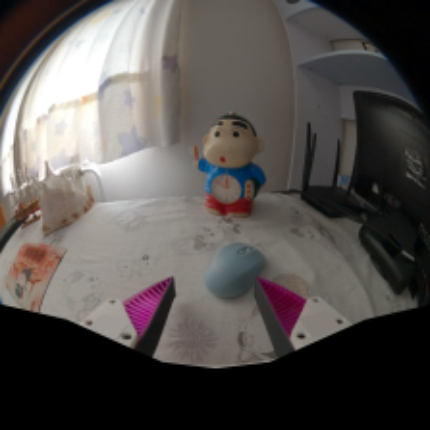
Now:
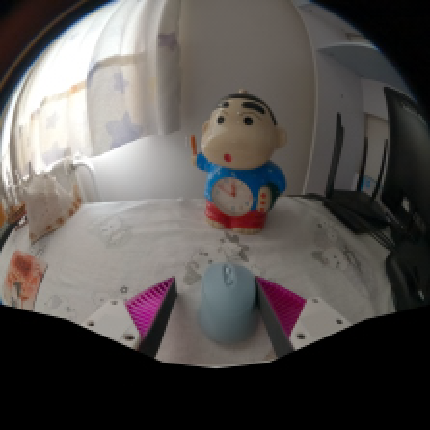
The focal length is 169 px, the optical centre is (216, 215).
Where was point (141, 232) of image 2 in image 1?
[155, 219]
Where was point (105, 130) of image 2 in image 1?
[116, 139]
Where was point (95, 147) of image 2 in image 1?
[106, 154]
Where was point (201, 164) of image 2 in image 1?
[202, 167]
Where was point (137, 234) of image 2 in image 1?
[152, 221]
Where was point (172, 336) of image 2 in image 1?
[188, 283]
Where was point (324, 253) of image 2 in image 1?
[301, 229]
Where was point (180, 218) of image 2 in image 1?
[185, 209]
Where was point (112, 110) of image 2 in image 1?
[122, 123]
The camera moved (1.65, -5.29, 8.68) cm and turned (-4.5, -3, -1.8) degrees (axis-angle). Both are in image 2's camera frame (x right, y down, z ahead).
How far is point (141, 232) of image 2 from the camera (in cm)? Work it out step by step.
In image 1: (155, 219)
Lens distortion: too large to triangulate
Estimated depth ≈ 27.7 cm
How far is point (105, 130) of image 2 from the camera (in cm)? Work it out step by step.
In image 1: (116, 139)
Lens distortion: too large to triangulate
Estimated depth ≈ 35.0 cm
